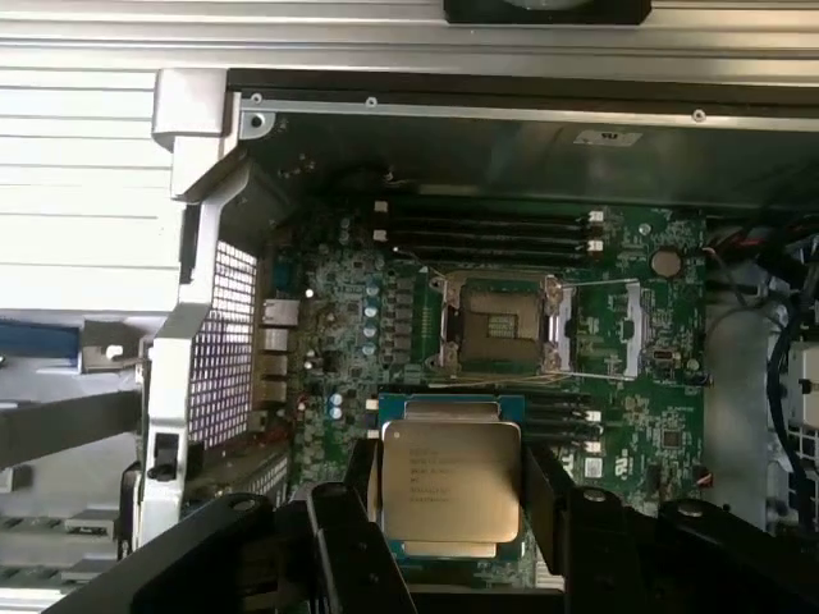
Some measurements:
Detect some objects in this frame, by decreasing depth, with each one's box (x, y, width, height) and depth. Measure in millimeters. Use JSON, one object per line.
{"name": "blue plastic part", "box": [273, 261, 21, 32], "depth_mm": 360}
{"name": "green motherboard", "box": [269, 196, 439, 318], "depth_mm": 357}
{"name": "black plastic part", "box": [644, 463, 18, 32], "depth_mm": 348}
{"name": "blue plastic part", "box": [0, 321, 81, 45], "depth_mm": 319}
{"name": "black plastic part", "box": [115, 460, 27, 100], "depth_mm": 300}
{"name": "black plastic part", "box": [179, 205, 22, 79], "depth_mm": 232}
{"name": "black plastic part", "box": [186, 441, 19, 39], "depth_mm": 225}
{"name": "black plastic part", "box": [147, 434, 32, 48], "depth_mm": 211}

